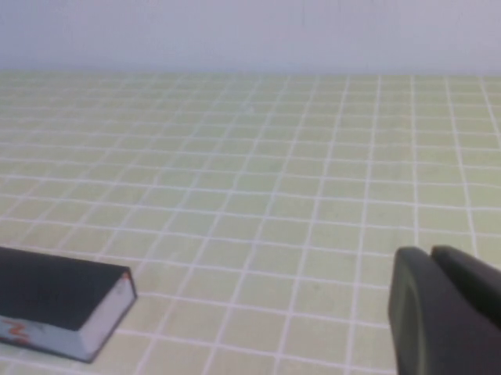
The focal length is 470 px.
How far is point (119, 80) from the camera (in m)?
0.901
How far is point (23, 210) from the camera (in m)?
0.565
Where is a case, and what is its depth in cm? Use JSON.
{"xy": [54, 301], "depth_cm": 37.4}
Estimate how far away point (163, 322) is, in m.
0.400
